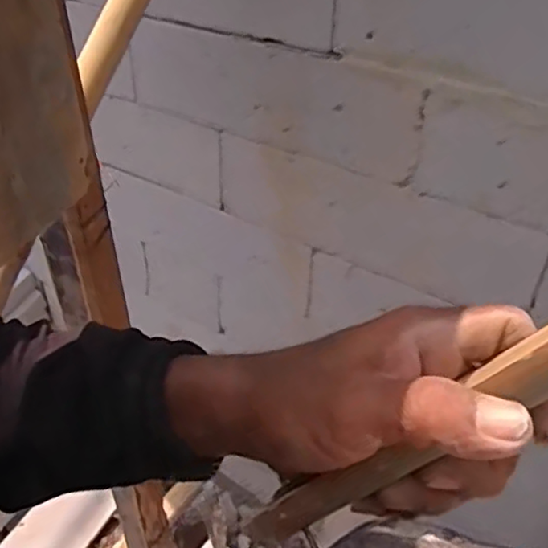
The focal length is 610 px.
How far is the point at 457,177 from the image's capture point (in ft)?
3.300

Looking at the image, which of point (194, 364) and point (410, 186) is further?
point (410, 186)

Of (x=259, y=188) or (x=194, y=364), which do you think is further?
(x=259, y=188)

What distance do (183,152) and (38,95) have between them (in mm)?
728

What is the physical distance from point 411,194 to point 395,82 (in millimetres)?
202

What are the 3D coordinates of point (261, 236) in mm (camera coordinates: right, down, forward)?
(-30, -83, 1296)

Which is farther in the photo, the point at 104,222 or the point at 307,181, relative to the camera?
the point at 307,181

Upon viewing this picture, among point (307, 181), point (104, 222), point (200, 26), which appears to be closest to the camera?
point (104, 222)

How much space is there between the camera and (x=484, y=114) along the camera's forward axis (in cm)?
91.4

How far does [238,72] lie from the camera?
107.5 cm

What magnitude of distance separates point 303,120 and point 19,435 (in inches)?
33.48

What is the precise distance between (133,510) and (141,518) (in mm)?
35

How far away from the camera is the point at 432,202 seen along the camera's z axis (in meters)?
1.054

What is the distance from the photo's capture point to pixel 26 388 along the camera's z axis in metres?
0.333

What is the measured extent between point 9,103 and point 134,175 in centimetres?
84.2

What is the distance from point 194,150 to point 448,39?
0.586 metres

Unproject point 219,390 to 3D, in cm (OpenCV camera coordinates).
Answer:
(-2.6, 5.1, 29.1)

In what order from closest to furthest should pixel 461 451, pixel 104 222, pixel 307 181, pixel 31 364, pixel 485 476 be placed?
1. pixel 461 451
2. pixel 485 476
3. pixel 31 364
4. pixel 104 222
5. pixel 307 181

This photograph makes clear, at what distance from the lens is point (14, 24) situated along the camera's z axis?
1.718 feet

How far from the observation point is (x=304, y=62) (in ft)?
3.266

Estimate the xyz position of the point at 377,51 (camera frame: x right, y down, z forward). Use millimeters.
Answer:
(156, -341, 927)

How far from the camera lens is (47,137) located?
23.88 inches

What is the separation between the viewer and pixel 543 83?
33.32 inches
